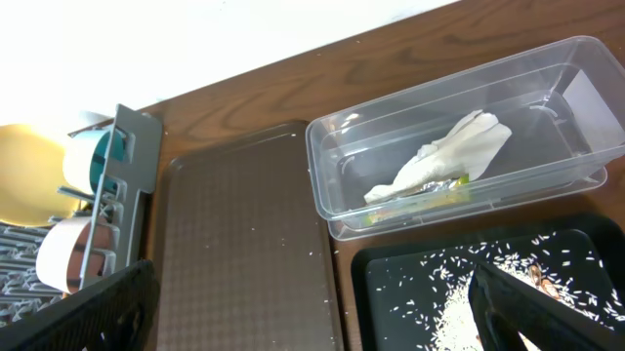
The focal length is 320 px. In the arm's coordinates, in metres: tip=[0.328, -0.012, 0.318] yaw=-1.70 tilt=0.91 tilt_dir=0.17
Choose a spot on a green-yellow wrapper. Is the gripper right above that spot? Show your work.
Green-yellow wrapper: at (424, 199)
Going straight down, the gripper lands at: (407, 310)
Error right in the image ≈ 0.036 m
Error up in the image ≈ 0.116 m
Image right, in the arm's axes = (cos(yaw), sin(yaw)) = (cos(-1.70), sin(-1.70)) = (-0.129, -0.992)
Image up, in the arm's axes = (-sin(yaw), cos(yaw)) = (0.992, -0.129)
Move = error right * image right + error up * image up = 0.036 * (-0.129, -0.992) + 0.116 * (0.992, -0.129) = (0.110, -0.051) m
New position = tip + move = (0.328, -0.012) + (0.110, -0.051) = (0.438, -0.063) m
Length of the move = sqrt(0.110^2 + (-0.051)^2) = 0.121 m
Lined up (within 0.02 m)? 0.121 >= 0.02, so no
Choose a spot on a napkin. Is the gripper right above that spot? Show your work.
Napkin: at (440, 160)
Going straight down, the gripper lands at: (407, 310)
Error right in the image ≈ 0.062 m
Error up in the image ≈ 0.169 m
Image right, in the arm's axes = (cos(yaw), sin(yaw)) = (cos(-1.70), sin(-1.70)) = (-0.129, -0.992)
Image up, in the arm's axes = (-sin(yaw), cos(yaw)) = (0.992, -0.129)
Move = error right * image right + error up * image up = 0.062 * (-0.129, -0.992) + 0.169 * (0.992, -0.129) = (0.160, -0.083) m
New position = tip + move = (0.328, -0.012) + (0.160, -0.083) = (0.488, -0.095) m
Length of the move = sqrt(0.160^2 + (-0.083)^2) = 0.180 m
Lined up (within 0.02 m)? 0.180 >= 0.02, so no
